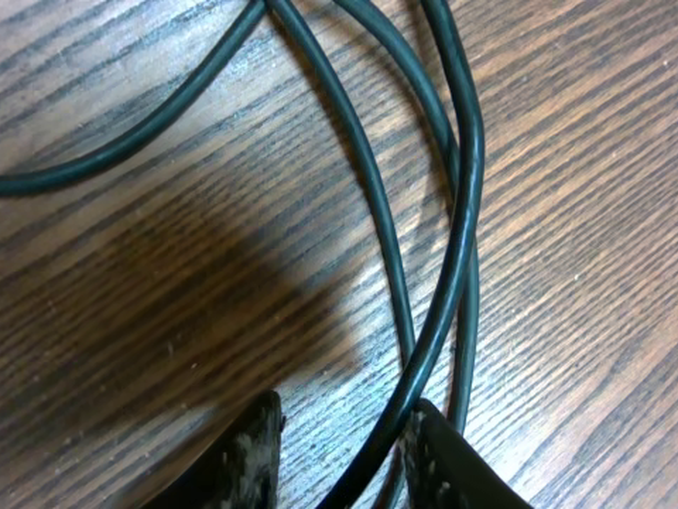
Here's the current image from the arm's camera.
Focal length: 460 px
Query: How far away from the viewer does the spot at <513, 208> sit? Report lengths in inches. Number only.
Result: 4.4
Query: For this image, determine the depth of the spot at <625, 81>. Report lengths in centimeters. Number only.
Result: 11.4
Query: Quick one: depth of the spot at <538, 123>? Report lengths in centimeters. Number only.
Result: 11.0
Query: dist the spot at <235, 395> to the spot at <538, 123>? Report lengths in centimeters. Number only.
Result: 9.6
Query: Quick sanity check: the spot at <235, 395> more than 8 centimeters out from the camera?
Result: Yes
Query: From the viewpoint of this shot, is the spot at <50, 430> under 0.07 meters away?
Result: No
